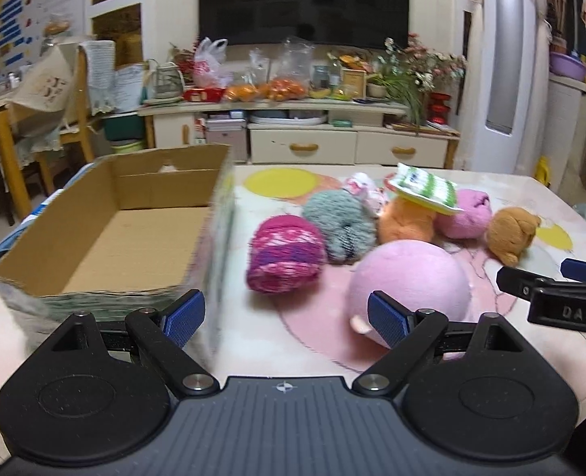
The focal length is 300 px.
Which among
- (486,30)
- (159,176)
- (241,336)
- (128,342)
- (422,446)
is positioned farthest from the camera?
(486,30)

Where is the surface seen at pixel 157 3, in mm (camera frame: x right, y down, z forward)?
(-796, -1415, 1294)

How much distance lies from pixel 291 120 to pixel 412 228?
118.0 centimetres

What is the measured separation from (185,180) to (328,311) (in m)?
0.299

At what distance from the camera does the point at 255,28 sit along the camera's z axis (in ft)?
4.253

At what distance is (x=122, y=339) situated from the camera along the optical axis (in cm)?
8.8

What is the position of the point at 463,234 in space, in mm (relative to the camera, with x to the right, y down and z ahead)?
(224, -4, 358)

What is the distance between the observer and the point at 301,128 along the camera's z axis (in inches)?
52.27

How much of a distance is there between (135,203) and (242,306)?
11.59 inches

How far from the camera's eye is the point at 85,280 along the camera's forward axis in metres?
0.299

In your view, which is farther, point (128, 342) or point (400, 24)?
point (400, 24)

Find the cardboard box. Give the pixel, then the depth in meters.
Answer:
(114, 225), 0.408 meters

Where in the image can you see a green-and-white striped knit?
(425, 188)

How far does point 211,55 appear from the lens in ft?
4.600

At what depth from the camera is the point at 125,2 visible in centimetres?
129.6

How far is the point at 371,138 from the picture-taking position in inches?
50.71

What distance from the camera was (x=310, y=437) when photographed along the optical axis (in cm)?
4.8

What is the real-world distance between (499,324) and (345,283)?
0.768 ft

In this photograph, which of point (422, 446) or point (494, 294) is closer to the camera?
point (422, 446)
